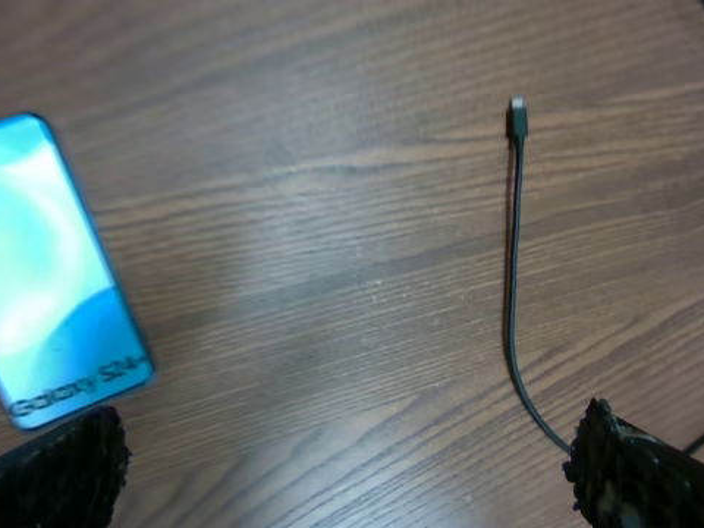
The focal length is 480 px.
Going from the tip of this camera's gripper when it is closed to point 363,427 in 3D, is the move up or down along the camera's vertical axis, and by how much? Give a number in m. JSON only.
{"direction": "down", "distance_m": 0.071}

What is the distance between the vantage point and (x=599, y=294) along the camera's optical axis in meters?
0.348

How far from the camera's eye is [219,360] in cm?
28.3

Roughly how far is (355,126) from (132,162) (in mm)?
133

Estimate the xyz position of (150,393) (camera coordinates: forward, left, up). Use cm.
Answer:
(27.4, 11.6, -7.5)

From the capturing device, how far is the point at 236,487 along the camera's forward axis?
0.940ft

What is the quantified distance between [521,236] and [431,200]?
0.236 ft

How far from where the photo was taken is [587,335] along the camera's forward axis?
1.134ft

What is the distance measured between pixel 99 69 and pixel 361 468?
28.4 centimetres

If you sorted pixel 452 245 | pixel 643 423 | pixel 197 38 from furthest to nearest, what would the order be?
pixel 643 423 → pixel 452 245 → pixel 197 38

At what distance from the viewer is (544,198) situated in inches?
13.22

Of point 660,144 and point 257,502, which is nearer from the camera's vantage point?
point 257,502

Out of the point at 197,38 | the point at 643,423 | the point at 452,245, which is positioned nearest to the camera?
the point at 197,38

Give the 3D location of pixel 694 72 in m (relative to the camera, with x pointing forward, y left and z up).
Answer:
(0.368, -0.270, 0.151)

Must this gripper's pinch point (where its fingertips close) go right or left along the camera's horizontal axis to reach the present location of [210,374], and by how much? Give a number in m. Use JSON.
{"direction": "left", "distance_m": 0.084}

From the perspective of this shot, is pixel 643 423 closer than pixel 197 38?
No

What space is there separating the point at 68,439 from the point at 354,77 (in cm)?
27.1

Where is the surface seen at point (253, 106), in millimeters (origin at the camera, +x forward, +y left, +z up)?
(286, 59, 94)

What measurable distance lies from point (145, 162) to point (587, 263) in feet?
0.998

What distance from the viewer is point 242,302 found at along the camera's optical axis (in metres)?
0.286

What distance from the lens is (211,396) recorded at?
282 millimetres

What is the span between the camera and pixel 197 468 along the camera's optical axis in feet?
0.922

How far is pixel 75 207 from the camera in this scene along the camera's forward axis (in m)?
0.254

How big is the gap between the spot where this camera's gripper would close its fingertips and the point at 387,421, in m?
0.225

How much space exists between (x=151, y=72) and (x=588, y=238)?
31.0cm

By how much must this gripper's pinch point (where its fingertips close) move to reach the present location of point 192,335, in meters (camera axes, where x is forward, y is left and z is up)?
(0.184, 0.093, -0.008)
